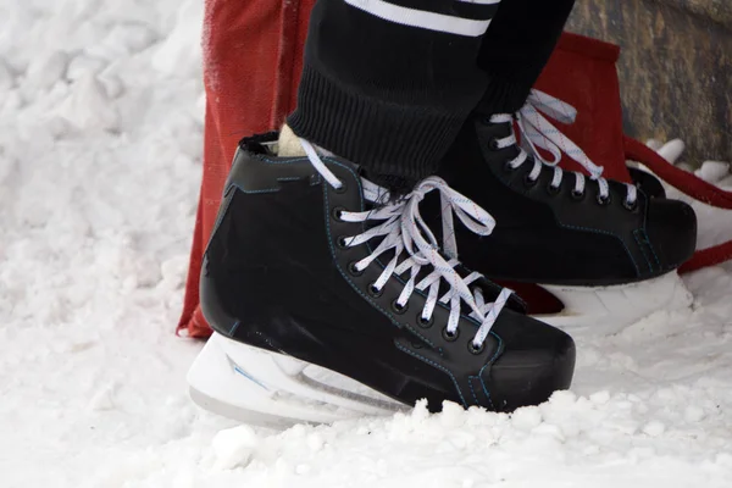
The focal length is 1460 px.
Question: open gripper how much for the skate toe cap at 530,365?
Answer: 78 millimetres

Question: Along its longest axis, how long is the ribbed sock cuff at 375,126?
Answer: 113 millimetres

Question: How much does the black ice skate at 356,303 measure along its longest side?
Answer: 300 millimetres

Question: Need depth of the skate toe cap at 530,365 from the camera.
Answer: 1121 millimetres

